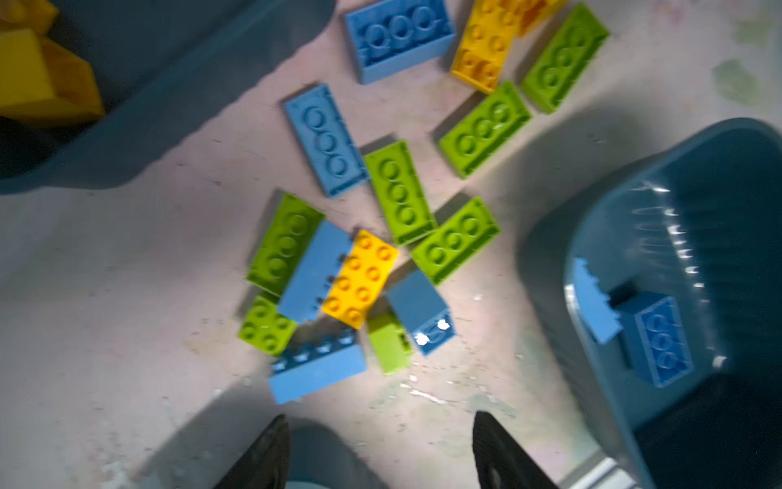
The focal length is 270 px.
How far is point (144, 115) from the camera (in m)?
0.125
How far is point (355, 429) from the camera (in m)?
0.225
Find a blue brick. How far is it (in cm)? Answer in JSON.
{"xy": [400, 33], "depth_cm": 17.8}
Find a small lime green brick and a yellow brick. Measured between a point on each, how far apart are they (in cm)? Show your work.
Small lime green brick: at (392, 349), depth ≈ 18.9 cm
Yellow brick: at (359, 282), depth ≈ 20.2 cm
Difference across the image ≈ 4.8 cm
Depth difference = 20.2 − 18.9 = 1.3 cm
Distance = √(difference across the image² + depth difference²) = √(4.8² + 1.3²) = 5.0 cm
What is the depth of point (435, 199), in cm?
21.0
